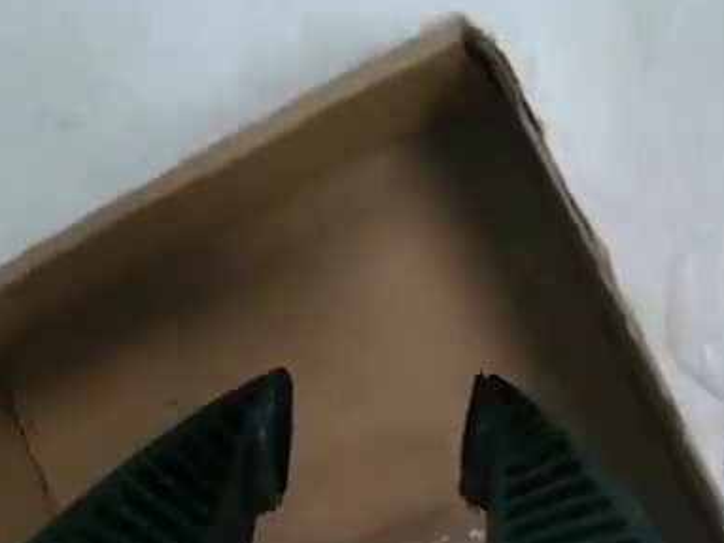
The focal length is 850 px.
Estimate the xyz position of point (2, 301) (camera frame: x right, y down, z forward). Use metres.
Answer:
(-0.076, 0.006, 0.179)

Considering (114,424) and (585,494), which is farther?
(114,424)

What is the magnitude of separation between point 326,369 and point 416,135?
5.9 cm

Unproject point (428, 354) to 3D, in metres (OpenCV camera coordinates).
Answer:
(0.015, 0.019, 0.196)

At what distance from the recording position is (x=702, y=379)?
180 millimetres

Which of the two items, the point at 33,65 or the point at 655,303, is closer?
the point at 655,303

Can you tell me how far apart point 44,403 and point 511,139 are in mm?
139

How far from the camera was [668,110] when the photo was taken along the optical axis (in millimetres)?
183

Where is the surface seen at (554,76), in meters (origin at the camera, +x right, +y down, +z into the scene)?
(0.042, -0.042, 0.190)

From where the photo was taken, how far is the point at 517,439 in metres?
0.119

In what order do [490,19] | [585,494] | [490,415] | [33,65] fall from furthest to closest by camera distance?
[33,65] → [490,19] → [490,415] → [585,494]

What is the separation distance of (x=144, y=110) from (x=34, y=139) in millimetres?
33

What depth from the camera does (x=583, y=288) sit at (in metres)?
0.186

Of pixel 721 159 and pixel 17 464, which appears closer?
pixel 721 159

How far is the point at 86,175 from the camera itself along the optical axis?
223 millimetres

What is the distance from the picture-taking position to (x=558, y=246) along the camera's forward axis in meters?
0.187

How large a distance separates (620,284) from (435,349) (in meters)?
0.043

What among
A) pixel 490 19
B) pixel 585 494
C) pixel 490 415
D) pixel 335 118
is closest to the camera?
pixel 585 494

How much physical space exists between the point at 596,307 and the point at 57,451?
5.63 inches

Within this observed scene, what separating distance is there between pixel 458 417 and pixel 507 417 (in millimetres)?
69

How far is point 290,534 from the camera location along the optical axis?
0.206m

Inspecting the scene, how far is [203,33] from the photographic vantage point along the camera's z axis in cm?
21.4

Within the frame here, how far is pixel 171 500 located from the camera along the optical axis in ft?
0.347
